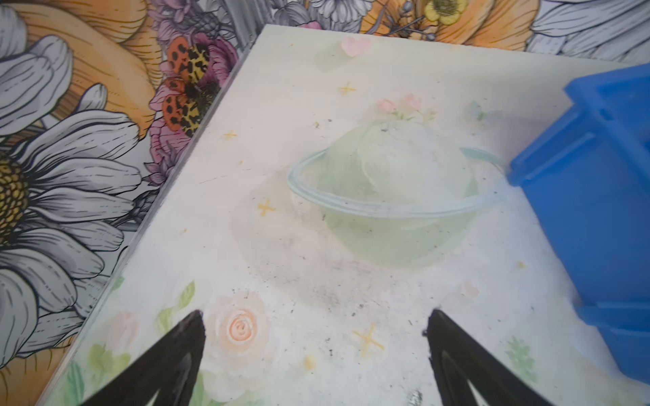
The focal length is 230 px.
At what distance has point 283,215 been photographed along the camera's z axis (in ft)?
0.971

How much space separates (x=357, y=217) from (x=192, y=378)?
0.223 meters

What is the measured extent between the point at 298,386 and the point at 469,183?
28.4cm

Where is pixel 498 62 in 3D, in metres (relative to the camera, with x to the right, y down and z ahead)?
(0.270, -0.190, 0.342)

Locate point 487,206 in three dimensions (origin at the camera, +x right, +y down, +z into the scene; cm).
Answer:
(19.7, 1.0, 26.6)

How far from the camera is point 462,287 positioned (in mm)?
239

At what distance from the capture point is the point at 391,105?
0.338 metres

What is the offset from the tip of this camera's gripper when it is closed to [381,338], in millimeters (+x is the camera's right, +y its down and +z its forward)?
(65, 83, 137)

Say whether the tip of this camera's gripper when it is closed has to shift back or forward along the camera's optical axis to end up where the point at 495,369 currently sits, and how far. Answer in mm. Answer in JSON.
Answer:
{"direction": "back", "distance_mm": 29}

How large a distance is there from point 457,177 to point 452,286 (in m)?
0.124

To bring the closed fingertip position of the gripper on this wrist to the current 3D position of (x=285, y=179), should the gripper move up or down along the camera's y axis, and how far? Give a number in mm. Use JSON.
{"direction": "up", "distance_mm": 75}

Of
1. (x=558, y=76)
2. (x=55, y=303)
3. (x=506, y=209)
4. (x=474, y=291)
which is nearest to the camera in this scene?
(x=474, y=291)

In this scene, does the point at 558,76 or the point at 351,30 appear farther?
the point at 351,30

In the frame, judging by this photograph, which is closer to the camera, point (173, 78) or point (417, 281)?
point (417, 281)

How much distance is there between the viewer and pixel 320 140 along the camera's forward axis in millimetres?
332

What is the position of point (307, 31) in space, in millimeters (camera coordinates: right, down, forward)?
(-22, -290, 426)

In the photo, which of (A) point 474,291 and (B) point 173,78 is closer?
(A) point 474,291

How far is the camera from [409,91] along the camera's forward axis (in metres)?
0.344

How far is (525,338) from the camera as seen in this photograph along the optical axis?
0.708 feet

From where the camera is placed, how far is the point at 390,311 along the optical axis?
23.9cm

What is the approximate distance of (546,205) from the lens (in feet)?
0.783

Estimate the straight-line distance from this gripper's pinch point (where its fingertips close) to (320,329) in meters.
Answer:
0.167

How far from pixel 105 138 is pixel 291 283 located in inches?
11.80

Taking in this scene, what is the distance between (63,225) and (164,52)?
10.12 inches

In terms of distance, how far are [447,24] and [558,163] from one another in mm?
277

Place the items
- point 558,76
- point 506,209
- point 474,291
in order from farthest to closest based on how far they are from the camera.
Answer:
1. point 558,76
2. point 506,209
3. point 474,291

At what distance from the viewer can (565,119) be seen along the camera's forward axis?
19.5 centimetres
